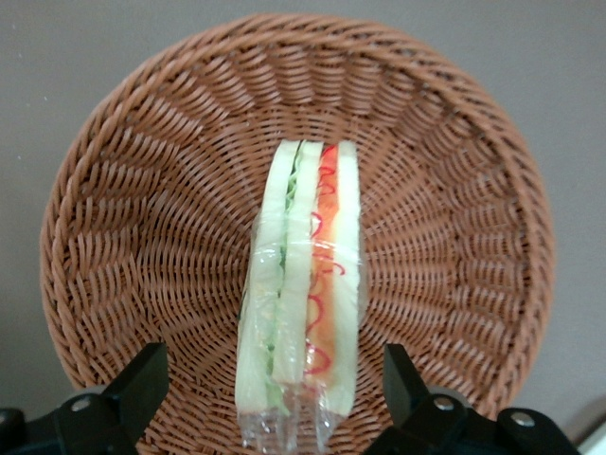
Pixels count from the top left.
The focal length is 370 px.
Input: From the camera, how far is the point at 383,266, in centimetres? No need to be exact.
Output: 25
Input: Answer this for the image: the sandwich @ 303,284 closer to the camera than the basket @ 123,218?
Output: Yes
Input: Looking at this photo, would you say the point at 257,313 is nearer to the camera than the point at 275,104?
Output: Yes
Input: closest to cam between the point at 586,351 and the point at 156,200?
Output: point at 156,200
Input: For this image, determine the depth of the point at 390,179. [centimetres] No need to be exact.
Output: 24
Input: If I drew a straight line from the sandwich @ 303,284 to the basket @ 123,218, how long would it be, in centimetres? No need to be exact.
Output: 14
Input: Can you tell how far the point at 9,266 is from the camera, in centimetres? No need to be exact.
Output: 26
